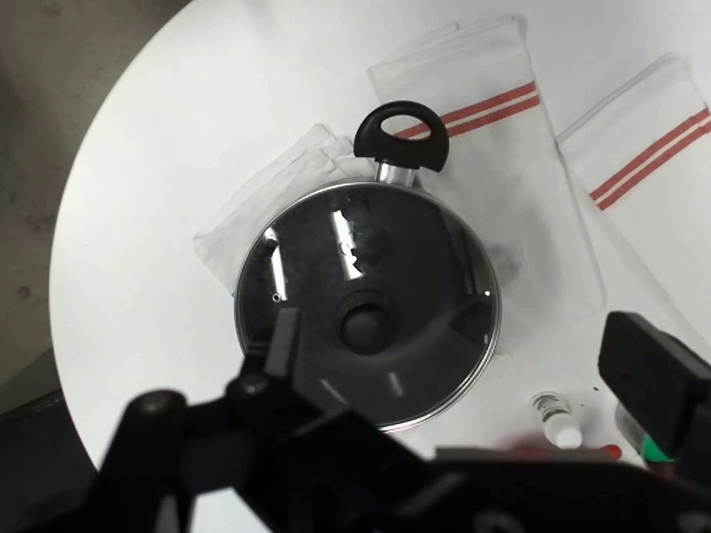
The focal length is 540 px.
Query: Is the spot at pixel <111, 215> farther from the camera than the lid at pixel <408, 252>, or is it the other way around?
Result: the spot at pixel <111, 215>
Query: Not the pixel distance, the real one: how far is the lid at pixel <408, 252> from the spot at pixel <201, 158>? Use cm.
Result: roughly 25.8cm
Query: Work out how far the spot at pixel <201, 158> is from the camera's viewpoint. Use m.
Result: roughly 0.595m
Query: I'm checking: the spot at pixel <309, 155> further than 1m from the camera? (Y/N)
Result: N
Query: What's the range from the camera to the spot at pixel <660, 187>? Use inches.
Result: roughly 23.2in
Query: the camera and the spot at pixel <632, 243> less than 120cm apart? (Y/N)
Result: Y
